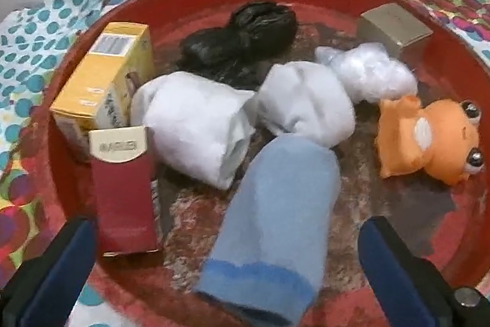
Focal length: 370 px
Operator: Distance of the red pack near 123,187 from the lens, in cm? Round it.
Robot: About 17 cm.
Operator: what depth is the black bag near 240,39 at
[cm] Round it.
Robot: About 27 cm.
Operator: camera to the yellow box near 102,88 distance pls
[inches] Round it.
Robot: About 8 in.
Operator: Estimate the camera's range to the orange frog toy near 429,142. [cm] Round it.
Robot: About 19 cm.
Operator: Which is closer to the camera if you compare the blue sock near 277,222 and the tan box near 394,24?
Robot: The blue sock.
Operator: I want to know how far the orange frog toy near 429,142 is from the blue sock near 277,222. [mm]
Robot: About 108 mm.
